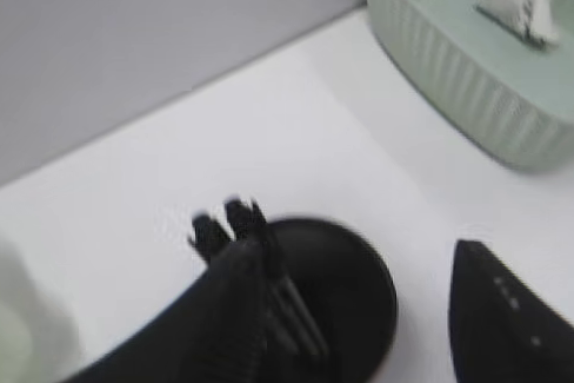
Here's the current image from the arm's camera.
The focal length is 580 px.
(1) I need to point straight at the waste paper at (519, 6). How much left/right, how much up/down? Give it in cm.
Solution: 12.8 centimetres right; 0.4 centimetres up
(2) Moving forward 72 centimetres along where it's aimed, does the hand stay short of the waste paper? Write 1 for yes and 0 for no.
Solution: 0
(3) How far forward must the end effector still travel before its fingertips come level with the pen holder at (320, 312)? Give it in cm.
Solution: around 10.2 centimetres
(4) What direction, left or right, puts the gripper in line with the pen holder?
Solution: left
(5) Homework: in the wrist camera image, how far above or below the gripper axis is the pen holder? Give it in cm.
Solution: 8.6 centimetres down
